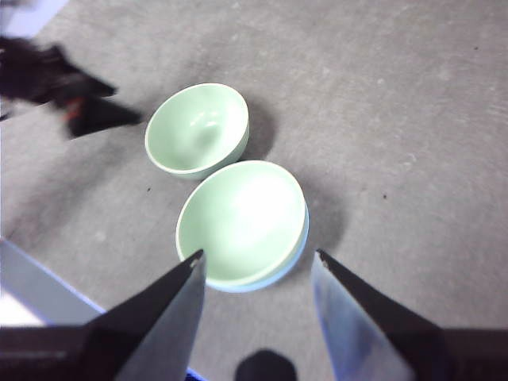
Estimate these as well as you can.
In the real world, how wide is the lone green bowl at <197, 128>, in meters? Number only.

0.136

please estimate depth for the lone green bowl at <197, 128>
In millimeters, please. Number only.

502

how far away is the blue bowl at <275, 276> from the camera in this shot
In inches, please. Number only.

12.9

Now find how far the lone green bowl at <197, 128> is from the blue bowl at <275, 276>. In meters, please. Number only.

0.261

